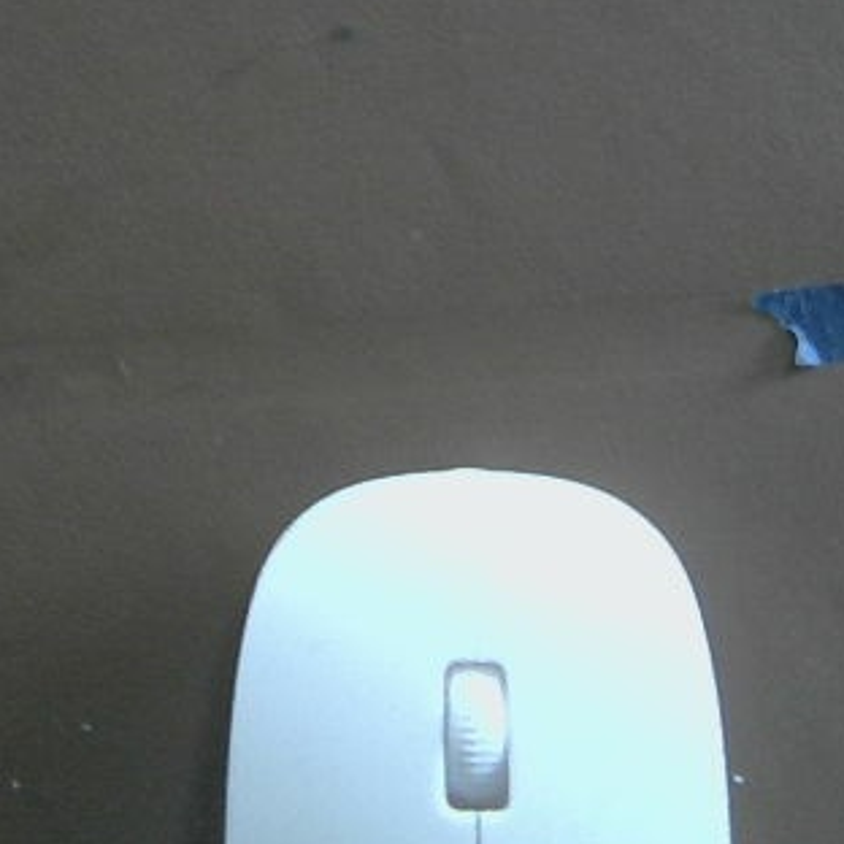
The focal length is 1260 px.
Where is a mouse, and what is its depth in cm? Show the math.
Position in the image: (477, 699)
Endpoints: (236, 681), (715, 681)
Size in pixels = 715 - 236 = 479 px
True size ≈ 5.4 cm
Distance from the camera = focal length · true size / size in pixels = 1260 · 5.4 / 479 = 14.2 cm
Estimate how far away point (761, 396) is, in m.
0.16
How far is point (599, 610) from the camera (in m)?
0.14
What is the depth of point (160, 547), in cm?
16.2
